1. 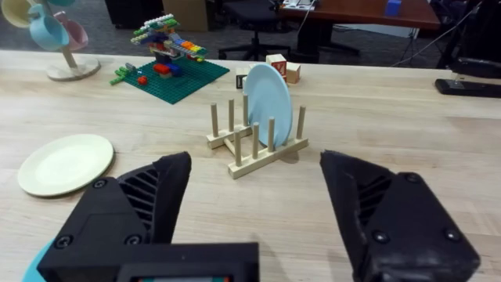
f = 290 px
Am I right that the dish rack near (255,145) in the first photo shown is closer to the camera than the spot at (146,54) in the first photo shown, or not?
Yes.
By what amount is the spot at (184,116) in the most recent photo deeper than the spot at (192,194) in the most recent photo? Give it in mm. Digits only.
123
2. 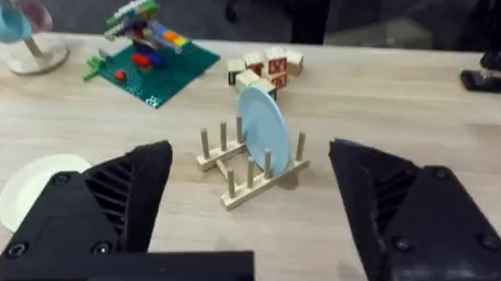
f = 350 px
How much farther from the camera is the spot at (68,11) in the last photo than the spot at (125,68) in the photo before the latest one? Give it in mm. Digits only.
1738
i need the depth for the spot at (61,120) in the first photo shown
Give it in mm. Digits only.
473
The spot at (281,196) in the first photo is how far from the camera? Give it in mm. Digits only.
356
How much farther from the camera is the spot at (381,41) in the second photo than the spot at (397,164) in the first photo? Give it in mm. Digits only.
1579
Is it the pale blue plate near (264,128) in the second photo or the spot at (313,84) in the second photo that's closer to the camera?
pale blue plate near (264,128) in the second photo
